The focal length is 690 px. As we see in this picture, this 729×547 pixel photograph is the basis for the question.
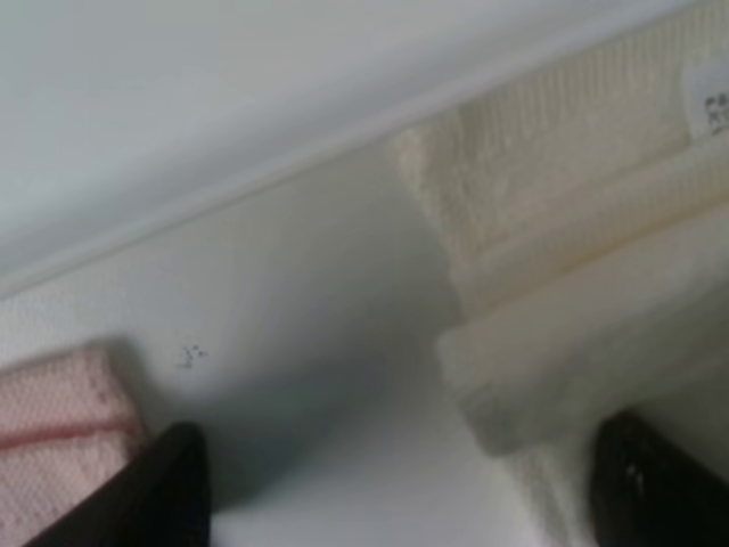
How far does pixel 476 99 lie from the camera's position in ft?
0.332

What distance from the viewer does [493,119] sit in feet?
0.337

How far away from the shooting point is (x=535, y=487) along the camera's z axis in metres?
0.123

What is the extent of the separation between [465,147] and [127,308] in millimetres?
57

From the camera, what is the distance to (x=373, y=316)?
11.1 centimetres

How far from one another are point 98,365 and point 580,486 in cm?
8.3

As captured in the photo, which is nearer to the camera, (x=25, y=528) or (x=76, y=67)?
(x=76, y=67)

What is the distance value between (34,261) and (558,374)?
0.274ft

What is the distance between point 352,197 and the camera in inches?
4.11

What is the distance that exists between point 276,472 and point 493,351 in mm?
42

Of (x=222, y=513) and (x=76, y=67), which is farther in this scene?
(x=222, y=513)

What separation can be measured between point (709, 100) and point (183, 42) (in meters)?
0.077

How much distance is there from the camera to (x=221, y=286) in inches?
4.23

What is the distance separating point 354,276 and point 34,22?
56 millimetres

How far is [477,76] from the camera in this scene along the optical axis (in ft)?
0.329

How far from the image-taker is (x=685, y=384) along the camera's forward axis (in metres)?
0.117

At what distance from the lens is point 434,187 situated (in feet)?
0.343

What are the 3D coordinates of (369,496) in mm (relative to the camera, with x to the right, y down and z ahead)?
(1, 40, 123)

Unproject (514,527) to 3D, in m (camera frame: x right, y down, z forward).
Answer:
(0.027, 0.047, 0.127)

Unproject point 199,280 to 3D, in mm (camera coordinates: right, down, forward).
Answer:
(-25, 2, 107)
